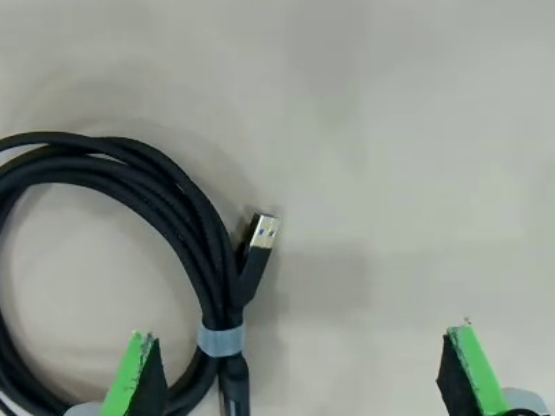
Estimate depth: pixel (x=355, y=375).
20.1 cm

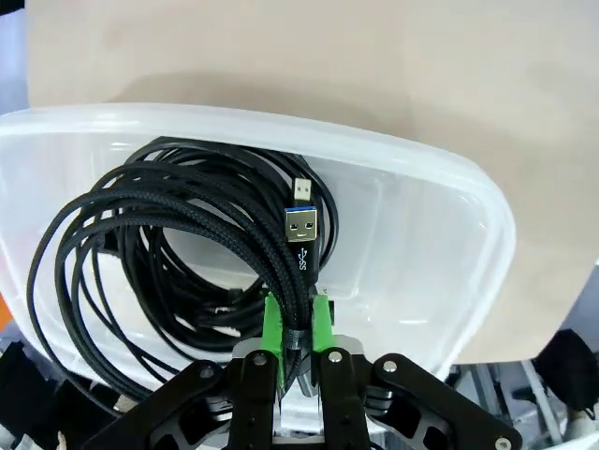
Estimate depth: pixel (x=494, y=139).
22.4 cm

